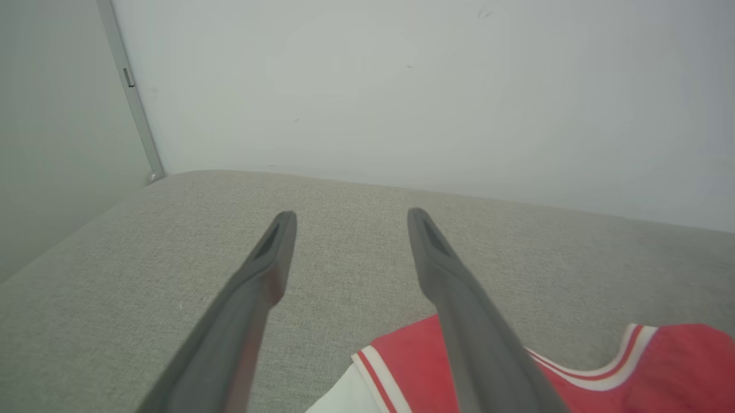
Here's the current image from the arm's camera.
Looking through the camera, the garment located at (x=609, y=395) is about 17.4 cm away.
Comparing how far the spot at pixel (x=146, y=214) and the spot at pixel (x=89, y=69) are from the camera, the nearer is the spot at pixel (x=146, y=214).
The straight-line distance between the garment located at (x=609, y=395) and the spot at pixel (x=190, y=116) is 74.5 cm.
